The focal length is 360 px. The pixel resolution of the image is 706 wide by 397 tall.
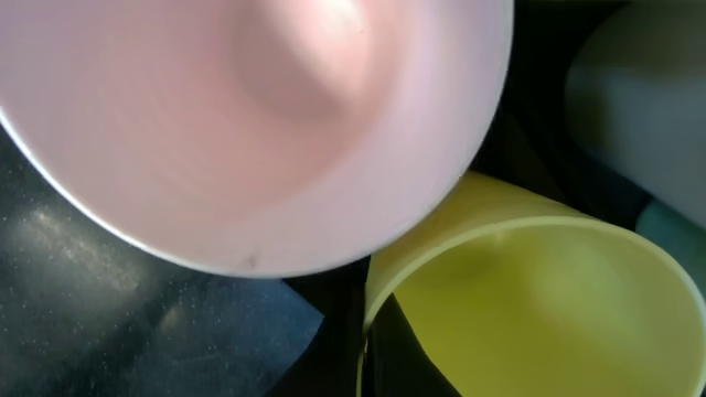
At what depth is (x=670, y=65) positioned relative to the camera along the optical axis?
0.316ft

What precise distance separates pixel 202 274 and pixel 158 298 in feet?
0.082

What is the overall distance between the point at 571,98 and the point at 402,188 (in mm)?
113

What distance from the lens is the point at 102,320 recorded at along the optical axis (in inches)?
6.61

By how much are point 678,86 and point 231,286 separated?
17.4 centimetres

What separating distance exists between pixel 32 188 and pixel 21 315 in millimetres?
65

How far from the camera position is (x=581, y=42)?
133 mm

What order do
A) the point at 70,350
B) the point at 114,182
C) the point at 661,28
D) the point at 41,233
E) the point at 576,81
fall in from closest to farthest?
the point at 114,182 → the point at 661,28 → the point at 576,81 → the point at 41,233 → the point at 70,350

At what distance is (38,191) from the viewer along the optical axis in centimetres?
14.5

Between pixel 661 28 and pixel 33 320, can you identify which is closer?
pixel 661 28

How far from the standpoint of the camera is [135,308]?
0.167m

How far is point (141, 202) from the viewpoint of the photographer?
0.062 metres

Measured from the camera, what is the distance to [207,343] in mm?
177

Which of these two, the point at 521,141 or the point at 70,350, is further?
the point at 70,350

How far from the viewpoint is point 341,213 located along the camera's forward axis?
0.065 m

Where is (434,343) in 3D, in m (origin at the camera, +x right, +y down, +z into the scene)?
(0.030, 0.048, 0.120)

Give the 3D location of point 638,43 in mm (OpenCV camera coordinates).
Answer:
(89, -47, 108)

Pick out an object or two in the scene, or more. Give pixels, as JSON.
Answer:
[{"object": "pink cup", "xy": [244, 121]}]
